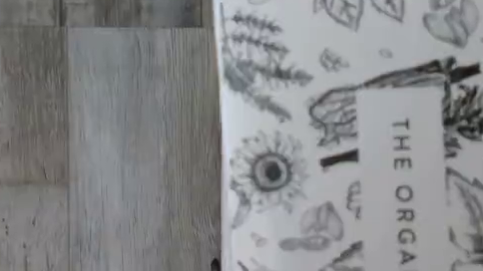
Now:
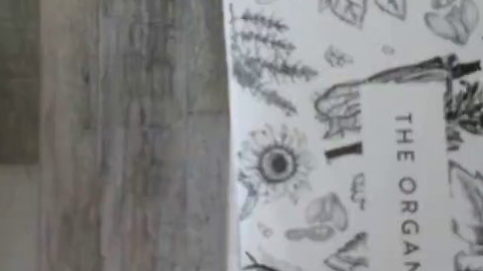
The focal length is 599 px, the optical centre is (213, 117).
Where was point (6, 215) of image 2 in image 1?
out of view
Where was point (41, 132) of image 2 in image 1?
out of view
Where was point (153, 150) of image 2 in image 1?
out of view
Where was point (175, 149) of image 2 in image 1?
out of view
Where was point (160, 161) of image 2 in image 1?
out of view
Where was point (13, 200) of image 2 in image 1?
out of view
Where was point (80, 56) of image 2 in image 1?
out of view
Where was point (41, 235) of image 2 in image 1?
out of view
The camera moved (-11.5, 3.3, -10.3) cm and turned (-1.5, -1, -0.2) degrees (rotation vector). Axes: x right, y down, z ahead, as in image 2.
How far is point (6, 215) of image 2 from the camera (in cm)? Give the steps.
Match in image 1: out of view, so can't triangulate
Estimated depth ≈ 48.9 cm
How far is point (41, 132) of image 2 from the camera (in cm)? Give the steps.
Match in image 1: out of view, so can't triangulate
Estimated depth ≈ 48.4 cm
